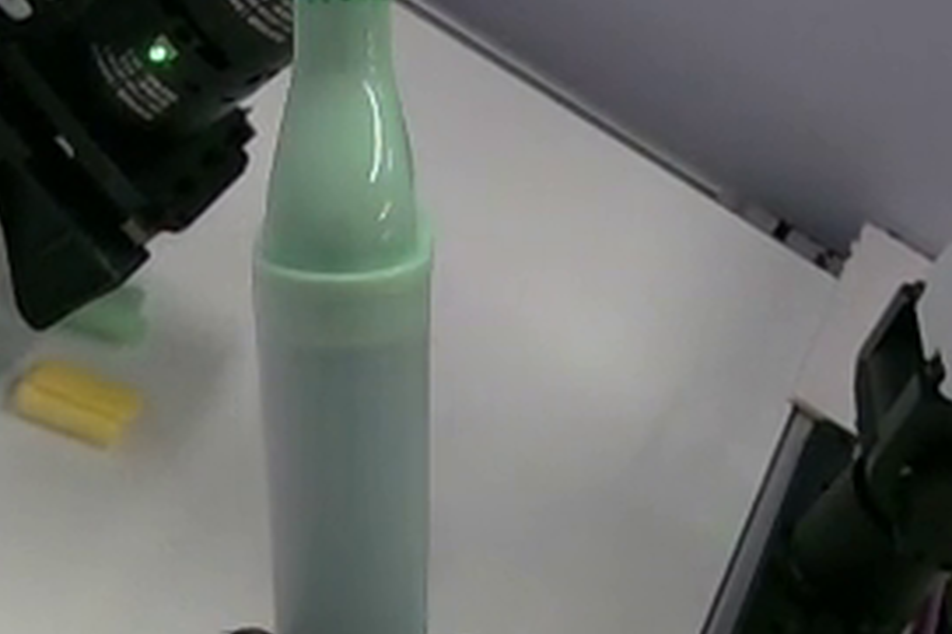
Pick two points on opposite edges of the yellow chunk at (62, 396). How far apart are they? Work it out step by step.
Physical span ≈ 4.4 cm
Endpoints: (20, 381), (132, 423)
Span in pixels = sqrt((132 - 20)^2 + (423 - 381)^2) = 120 px
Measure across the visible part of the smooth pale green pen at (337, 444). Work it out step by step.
Physical span ≈ 1.3 cm
Endpoints: (267, 444), (428, 444)
Span in pixels = 428 - 267 = 161 px
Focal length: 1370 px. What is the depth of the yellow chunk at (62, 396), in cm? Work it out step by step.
Distance from the camera = focal length * physical span / span in pixels = 1370 * 4.4 / 120 = 50.2 cm
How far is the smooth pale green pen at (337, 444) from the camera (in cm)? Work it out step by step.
Distance from the camera = focal length * physical span / span in pixels = 1370 * 1.3 / 161 = 11.1 cm
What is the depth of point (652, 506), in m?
0.612
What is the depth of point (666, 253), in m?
0.733
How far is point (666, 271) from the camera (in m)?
0.721
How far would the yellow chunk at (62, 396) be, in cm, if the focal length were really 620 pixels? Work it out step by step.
Distance from the camera = focal length * physical span / span in pixels = 620 * 4.4 / 120 = 22.7 cm
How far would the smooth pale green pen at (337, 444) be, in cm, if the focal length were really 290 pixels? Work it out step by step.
Distance from the camera = focal length * physical span / span in pixels = 290 * 1.3 / 161 = 2.3 cm
